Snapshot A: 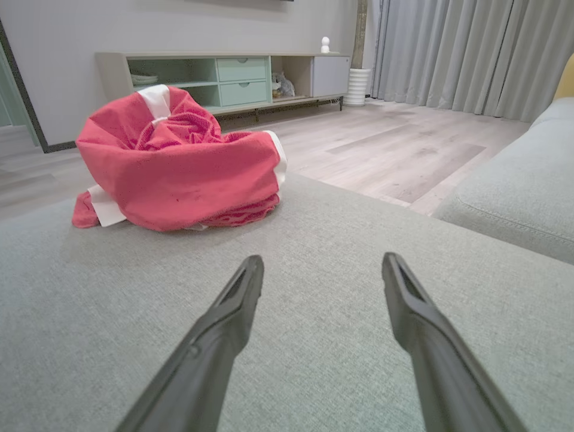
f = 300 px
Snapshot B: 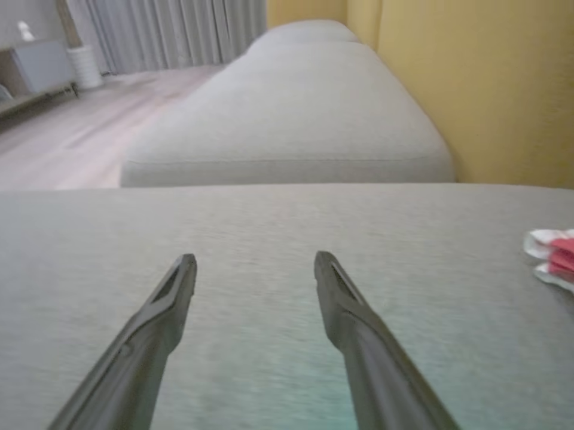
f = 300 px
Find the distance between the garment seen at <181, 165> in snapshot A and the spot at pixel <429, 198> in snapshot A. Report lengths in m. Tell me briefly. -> approx 1.21 metres
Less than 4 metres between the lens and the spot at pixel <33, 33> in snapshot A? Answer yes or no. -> Yes.
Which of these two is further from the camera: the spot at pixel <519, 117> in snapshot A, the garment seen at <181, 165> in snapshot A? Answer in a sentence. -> The spot at pixel <519, 117> in snapshot A is deeper.
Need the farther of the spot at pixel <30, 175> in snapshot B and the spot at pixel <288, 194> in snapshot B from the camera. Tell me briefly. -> Farther: the spot at pixel <30, 175> in snapshot B
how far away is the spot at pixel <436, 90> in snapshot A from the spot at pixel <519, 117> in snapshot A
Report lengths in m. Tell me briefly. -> Best guess: 0.92 metres.
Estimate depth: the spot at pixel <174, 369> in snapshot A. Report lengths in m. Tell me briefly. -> 0.06 metres, roughly.
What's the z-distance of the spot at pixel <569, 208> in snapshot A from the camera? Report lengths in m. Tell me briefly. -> Depth: 0.41 metres.
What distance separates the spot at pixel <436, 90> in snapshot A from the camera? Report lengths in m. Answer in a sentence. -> The depth is 3.27 metres.
